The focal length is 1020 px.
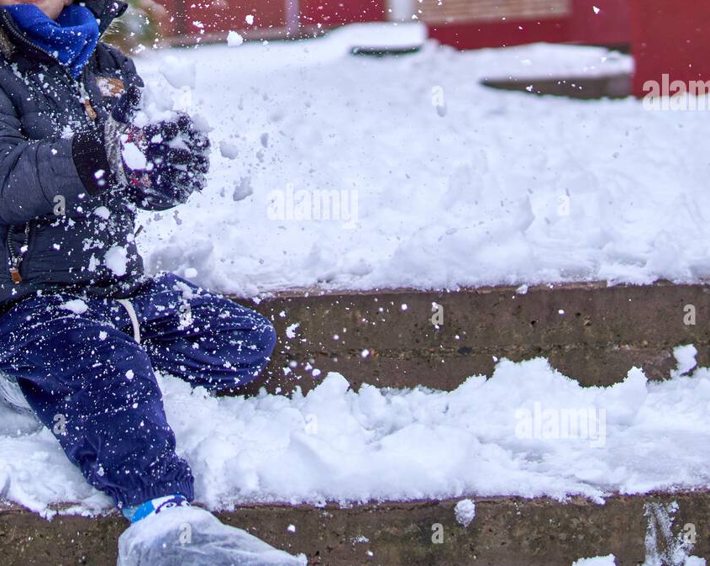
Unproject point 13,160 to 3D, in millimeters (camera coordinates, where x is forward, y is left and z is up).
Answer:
(2575, 881, 316)

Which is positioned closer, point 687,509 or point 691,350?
point 687,509

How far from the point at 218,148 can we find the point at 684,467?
162 centimetres

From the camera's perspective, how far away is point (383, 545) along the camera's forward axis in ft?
8.51

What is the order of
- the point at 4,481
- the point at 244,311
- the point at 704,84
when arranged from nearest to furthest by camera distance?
the point at 4,481 → the point at 244,311 → the point at 704,84

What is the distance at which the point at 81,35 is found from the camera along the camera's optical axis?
296 cm

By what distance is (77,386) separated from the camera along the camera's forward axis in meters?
2.60

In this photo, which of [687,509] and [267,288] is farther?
[267,288]

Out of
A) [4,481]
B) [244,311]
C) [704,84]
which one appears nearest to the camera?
[4,481]

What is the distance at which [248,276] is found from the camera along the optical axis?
350cm

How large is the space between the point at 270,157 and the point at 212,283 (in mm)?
1178

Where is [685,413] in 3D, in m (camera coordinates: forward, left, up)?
(3.10, -0.99, -0.39)

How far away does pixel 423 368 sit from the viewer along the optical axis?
10.9ft

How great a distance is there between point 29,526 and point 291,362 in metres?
1.02

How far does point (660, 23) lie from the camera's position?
24.2 feet

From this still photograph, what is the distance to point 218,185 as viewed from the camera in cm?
400

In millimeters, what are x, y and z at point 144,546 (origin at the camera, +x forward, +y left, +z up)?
(2355, 488, -608)

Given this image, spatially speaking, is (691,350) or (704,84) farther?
(704,84)

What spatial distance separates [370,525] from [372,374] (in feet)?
2.56

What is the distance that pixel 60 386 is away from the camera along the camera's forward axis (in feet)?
8.65

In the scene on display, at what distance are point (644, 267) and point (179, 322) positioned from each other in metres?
1.58

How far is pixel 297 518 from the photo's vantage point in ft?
8.46

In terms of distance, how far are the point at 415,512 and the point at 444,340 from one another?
82cm
